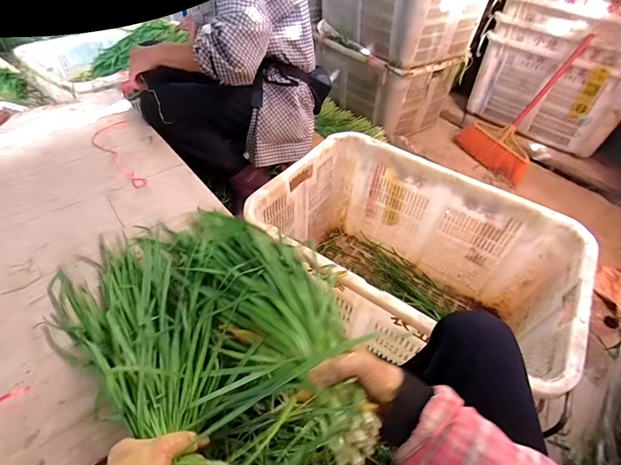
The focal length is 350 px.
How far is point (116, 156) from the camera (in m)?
0.779
